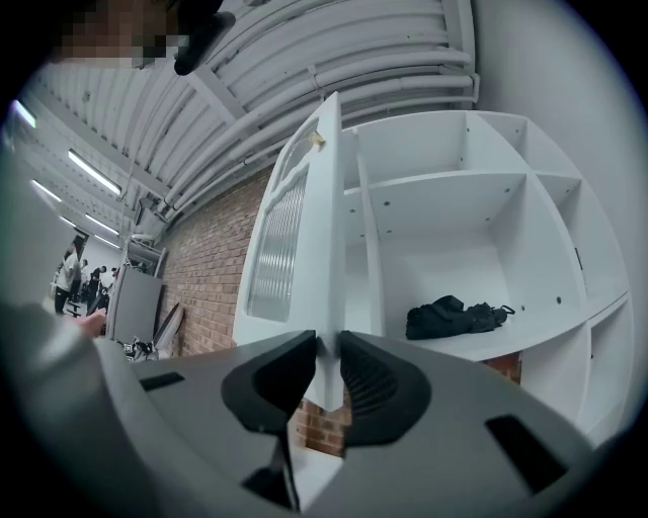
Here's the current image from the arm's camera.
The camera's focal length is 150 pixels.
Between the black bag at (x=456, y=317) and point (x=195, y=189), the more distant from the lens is point (x=195, y=189).
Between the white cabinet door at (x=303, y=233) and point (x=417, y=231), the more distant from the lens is point (x=417, y=231).
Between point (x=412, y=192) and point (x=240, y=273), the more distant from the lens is point (x=240, y=273).
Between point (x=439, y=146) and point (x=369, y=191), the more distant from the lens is point (x=439, y=146).
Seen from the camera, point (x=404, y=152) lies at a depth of 0.48 m.
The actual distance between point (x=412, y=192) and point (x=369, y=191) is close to 0.10 m.
